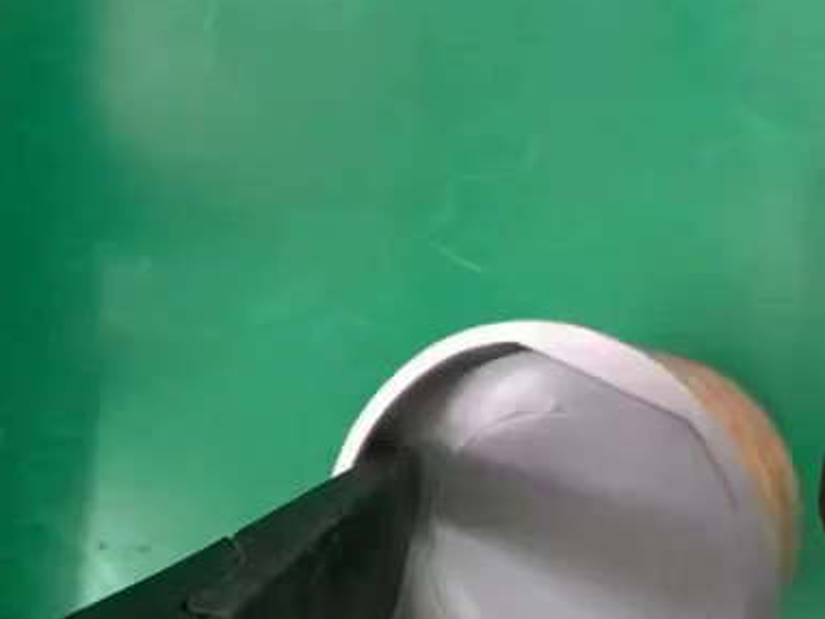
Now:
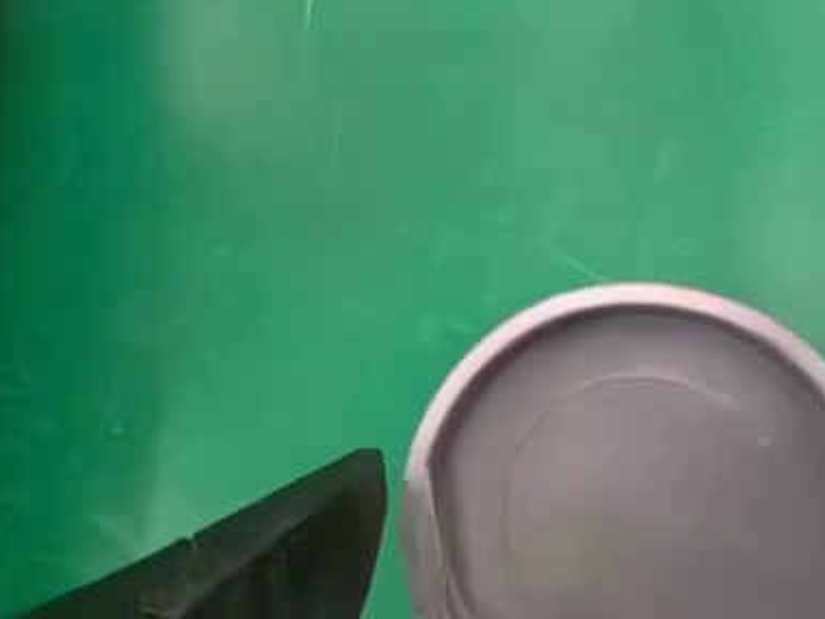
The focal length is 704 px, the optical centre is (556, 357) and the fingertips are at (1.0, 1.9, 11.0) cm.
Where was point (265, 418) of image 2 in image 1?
[188, 418]
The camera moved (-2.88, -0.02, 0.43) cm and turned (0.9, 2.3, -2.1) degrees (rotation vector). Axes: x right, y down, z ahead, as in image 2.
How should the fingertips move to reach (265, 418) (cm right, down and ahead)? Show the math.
In image 1: (188, 418)
Lens distortion: small
With the camera's turn undone = (188, 418) rotated by (-0.9, -2.3, 2.1) degrees = (148, 416)
Shift in x = 148 - 265 = -117 px
Pixels from centre = 148 - 556 = -408 px
Depth = (focal length * move right - pixels from centre * move ahead) / shift = (704 * (-2.88) - (-408) * 0.43) / (-117) = (-2027.52 - (-175.44)) / (-117) = -1852.08 / (-117) = 15.8 cm
Right of the camera = (x - centre x) * depth / focal length = (265 - 556) * 15.8 / 704 = -6.5 cm
Down from the camera = (y - centre y) * depth / focal length = (418 - 357) * 15.8 / 704 = 1.4 cm
Offset = (right, down, depth) - fingertips = (-6.5, 1.4, 15.8) - (1.0, 1.9, 11.0) = (-7.5, -0.5, 4.8) cm
Would the fingertips close on that exact spot? no
